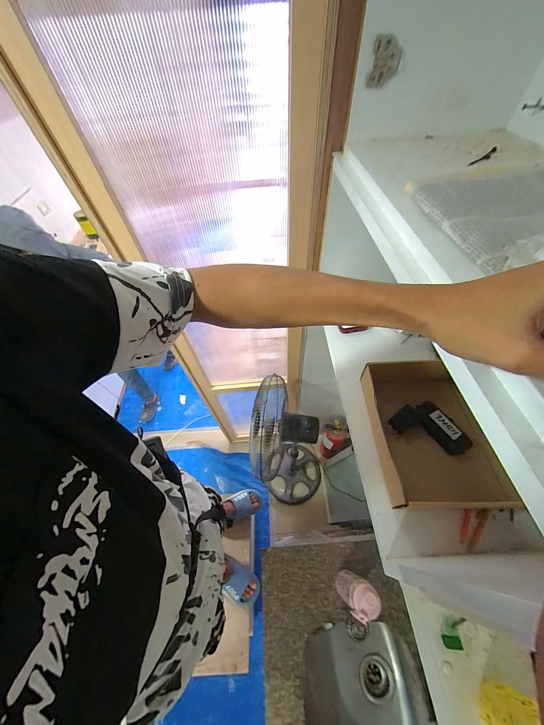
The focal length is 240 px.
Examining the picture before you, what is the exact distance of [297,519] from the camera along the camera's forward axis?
5.614 ft

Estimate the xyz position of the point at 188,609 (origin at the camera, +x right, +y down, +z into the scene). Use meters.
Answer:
(-0.120, 0.353, 0.350)

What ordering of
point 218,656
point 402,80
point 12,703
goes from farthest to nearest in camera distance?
point 218,656 > point 402,80 > point 12,703

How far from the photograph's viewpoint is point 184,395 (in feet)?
7.788

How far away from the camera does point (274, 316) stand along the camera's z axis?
25.2cm

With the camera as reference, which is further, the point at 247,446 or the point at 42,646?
the point at 247,446

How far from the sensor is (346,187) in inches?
17.35

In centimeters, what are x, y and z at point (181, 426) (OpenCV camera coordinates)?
(-81.3, 58.2, 220.8)

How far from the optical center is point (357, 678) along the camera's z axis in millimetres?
883

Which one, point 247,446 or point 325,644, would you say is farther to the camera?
point 247,446

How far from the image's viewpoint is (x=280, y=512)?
1.761 meters

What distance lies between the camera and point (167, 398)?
7.967 ft

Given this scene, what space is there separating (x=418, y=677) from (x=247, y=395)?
1.254 m

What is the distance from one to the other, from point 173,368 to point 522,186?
265.3cm

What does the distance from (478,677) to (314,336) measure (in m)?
0.847

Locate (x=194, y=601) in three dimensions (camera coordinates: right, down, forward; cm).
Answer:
(-11.3, 35.1, 35.9)

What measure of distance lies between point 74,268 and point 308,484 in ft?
6.349

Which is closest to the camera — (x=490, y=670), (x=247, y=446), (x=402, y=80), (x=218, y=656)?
(x=490, y=670)

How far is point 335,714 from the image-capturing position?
0.853 m

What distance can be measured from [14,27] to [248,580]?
5.326 ft

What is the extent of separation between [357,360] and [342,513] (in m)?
1.439

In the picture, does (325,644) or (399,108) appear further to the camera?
(325,644)

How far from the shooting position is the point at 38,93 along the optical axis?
419mm
